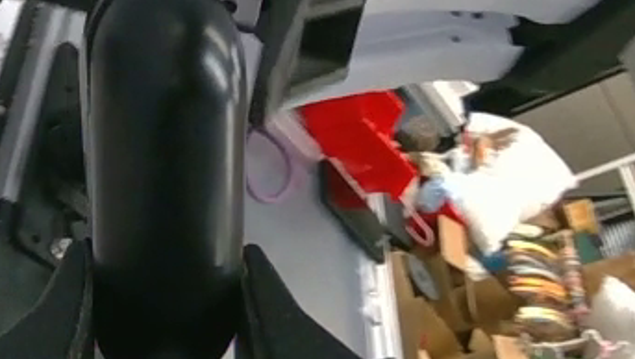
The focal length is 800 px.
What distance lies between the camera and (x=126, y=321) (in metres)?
0.119

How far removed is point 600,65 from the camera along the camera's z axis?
0.549 metres

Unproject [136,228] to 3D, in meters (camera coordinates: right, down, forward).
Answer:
(-0.027, 0.007, 0.116)

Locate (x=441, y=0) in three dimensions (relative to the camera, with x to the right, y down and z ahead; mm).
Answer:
(66, -98, 449)

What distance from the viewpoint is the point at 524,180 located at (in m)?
3.655

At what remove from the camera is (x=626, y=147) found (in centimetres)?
434.2

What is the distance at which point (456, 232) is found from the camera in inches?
143.49

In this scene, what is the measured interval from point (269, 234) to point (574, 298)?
2.967m

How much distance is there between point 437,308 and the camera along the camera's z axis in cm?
337.0

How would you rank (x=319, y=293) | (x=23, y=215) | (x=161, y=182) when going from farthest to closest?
1. (x=319, y=293)
2. (x=23, y=215)
3. (x=161, y=182)

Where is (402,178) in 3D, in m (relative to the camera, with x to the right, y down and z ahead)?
(0.104, -0.002, 1.051)

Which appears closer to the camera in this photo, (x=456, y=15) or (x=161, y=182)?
(x=161, y=182)

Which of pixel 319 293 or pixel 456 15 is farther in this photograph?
pixel 319 293

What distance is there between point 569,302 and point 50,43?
126.39 inches

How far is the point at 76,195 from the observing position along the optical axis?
552mm

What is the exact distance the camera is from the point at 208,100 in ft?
0.374

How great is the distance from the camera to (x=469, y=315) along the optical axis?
344.9 centimetres

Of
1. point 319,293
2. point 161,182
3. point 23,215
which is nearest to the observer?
point 161,182

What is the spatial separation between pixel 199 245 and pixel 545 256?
3.776 meters

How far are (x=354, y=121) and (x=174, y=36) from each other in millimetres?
869

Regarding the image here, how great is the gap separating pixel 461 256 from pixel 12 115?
3.175 m

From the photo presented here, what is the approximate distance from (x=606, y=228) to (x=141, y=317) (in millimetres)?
4424
